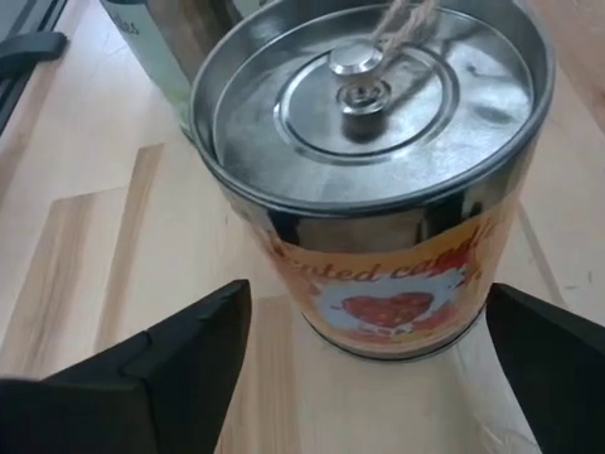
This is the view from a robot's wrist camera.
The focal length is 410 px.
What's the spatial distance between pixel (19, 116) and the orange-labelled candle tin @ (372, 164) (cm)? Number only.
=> 27.9
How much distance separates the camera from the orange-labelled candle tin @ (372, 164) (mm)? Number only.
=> 67
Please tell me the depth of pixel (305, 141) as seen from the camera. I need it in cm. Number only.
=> 7.4
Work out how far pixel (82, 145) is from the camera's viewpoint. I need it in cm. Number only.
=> 23.7
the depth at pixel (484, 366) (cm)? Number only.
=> 12.6
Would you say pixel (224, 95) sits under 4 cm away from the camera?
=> no
